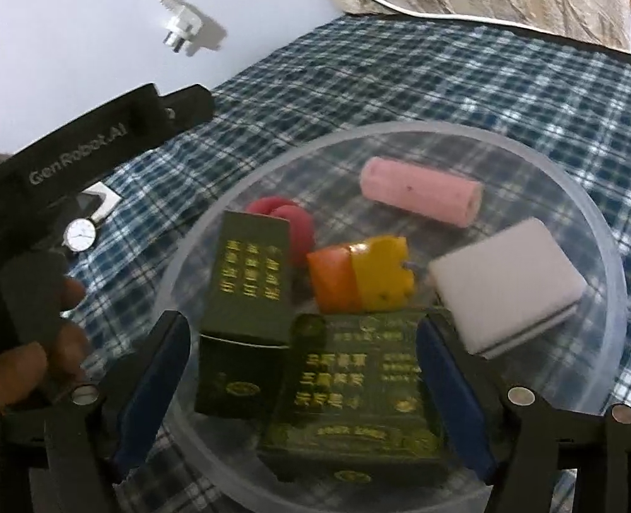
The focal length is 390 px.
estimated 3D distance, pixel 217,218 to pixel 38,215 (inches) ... 5
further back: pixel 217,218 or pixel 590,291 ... pixel 217,218
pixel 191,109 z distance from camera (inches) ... 6
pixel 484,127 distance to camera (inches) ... 10
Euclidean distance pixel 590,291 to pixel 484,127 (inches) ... 7
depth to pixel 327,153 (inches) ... 10
